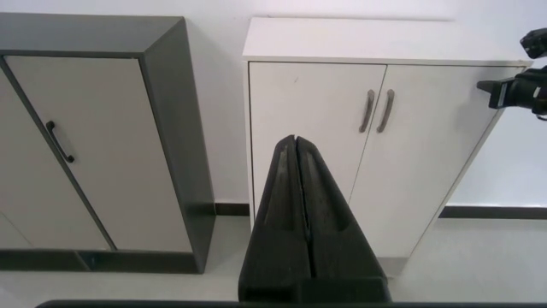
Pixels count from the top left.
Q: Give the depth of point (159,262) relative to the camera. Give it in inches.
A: 35.6 inches
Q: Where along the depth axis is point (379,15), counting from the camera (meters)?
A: 0.677 meters
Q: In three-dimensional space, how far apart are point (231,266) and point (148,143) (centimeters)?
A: 56.5 centimeters
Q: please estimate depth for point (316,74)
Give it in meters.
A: 0.485 meters
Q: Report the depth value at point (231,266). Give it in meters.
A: 0.968 meters
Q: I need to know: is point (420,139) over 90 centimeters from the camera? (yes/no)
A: No
